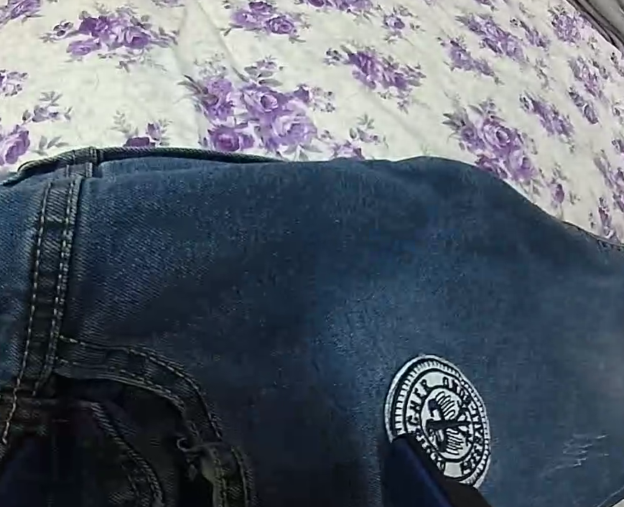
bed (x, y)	(147,64)
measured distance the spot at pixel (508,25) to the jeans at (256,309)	42.8 cm
